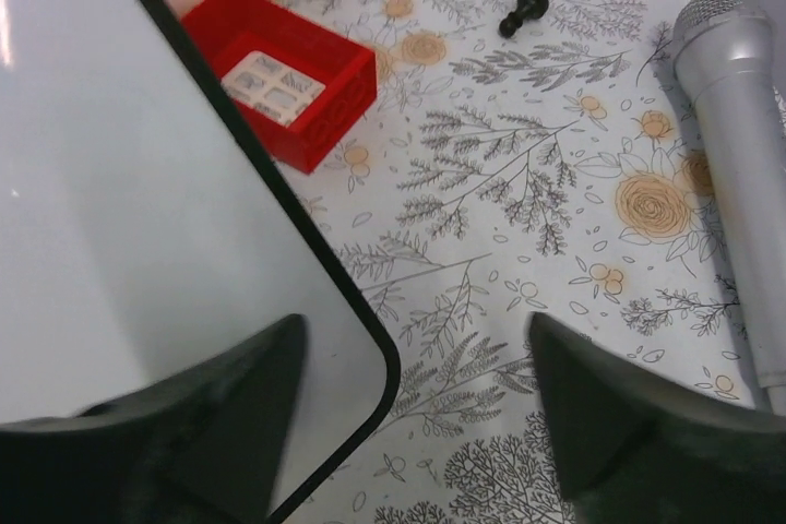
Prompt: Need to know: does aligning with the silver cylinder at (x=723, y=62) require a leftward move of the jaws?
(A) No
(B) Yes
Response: A

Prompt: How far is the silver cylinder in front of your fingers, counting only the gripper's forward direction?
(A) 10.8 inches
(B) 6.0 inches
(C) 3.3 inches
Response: B

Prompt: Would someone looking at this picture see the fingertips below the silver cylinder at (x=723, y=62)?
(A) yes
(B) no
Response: A

